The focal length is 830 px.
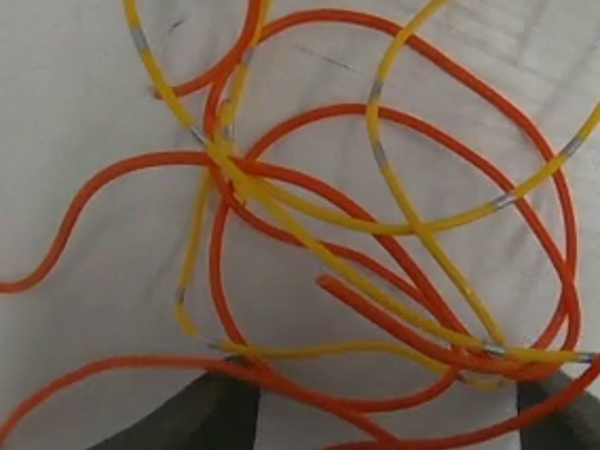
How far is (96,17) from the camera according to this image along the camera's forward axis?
14.4 cm

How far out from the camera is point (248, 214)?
147 millimetres

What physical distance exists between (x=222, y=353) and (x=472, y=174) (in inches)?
2.18

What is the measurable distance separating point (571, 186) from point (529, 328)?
1.05 inches

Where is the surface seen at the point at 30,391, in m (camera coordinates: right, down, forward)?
(-0.051, 0.031, 0.156)

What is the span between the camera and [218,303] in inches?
5.91

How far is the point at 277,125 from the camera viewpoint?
14.4 cm

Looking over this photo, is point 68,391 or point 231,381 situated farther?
point 68,391

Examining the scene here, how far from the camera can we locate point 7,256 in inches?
5.99

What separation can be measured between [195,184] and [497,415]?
69mm

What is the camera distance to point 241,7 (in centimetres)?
14.2

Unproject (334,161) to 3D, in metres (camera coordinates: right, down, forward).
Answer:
(0.005, -0.011, 0.144)

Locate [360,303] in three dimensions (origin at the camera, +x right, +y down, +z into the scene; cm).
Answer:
(1.0, 1.4, 14.7)

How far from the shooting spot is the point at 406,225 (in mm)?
141

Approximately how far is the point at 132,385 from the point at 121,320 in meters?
0.013

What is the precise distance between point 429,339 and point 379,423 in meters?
0.019

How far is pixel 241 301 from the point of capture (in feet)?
0.492

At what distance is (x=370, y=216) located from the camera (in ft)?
0.476

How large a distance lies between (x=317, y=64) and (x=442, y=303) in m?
0.046
